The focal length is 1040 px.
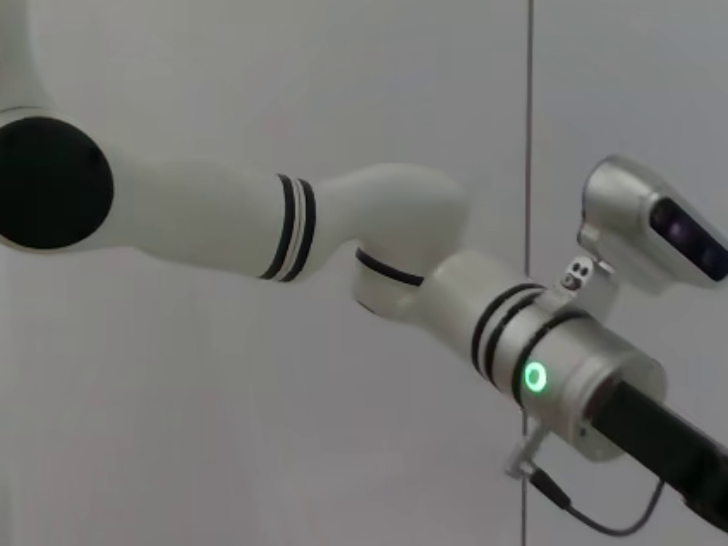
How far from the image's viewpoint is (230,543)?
30.97 inches

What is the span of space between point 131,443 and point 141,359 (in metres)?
0.064

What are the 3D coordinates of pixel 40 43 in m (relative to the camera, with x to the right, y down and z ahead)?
(-0.220, -0.156, 0.751)

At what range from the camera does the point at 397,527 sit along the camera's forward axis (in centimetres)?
79.1

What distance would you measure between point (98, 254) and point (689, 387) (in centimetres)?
45.2

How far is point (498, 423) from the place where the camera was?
0.786m

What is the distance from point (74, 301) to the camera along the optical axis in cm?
77.3

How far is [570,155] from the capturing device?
0.765 meters

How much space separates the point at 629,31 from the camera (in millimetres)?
760

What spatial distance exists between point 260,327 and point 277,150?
0.426 ft

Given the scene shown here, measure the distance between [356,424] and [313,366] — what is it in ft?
0.181

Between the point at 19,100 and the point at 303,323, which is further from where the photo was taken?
the point at 303,323

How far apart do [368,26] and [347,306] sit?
0.202m

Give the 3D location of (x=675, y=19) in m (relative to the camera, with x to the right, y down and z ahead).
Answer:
(0.228, -0.185, 0.761)

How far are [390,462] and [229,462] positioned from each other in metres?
0.121

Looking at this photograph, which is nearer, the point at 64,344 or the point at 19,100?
the point at 19,100

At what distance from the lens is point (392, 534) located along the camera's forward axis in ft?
2.594

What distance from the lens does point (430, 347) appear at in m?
0.779

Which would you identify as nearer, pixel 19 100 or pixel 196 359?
pixel 19 100

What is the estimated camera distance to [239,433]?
30.78 inches

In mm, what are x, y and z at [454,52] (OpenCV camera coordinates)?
(65, -159, 758)
